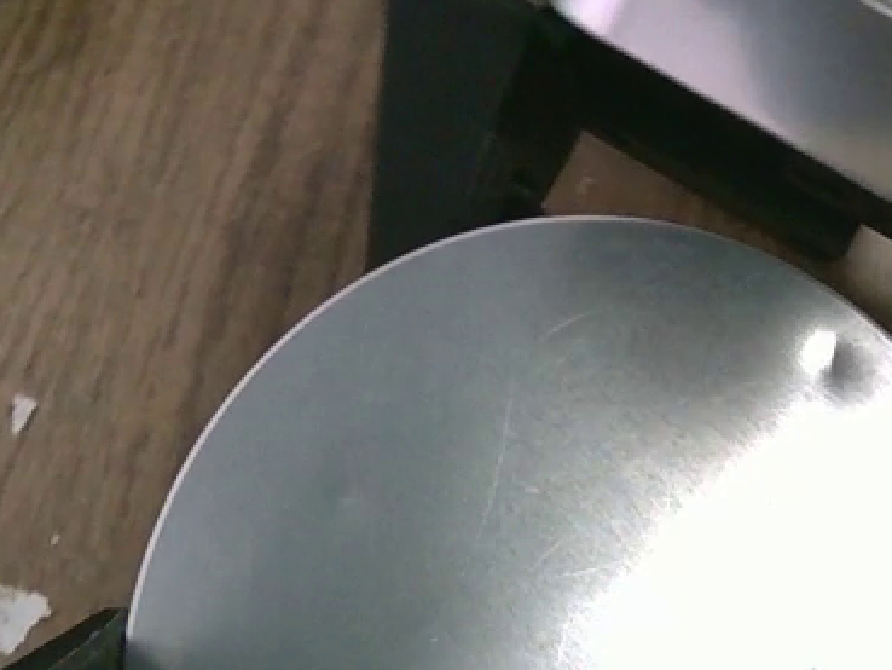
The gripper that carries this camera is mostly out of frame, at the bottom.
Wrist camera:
Input: Which way should you move, and how far in each direction, so you point directly at the round silver metal lid? Measure in m. Number only. Count right and down as positive.
Output: (0.000, -0.015)
Input: Need depth of the round silver metal lid from the camera. Measure in m. Number only.
Output: 0.087
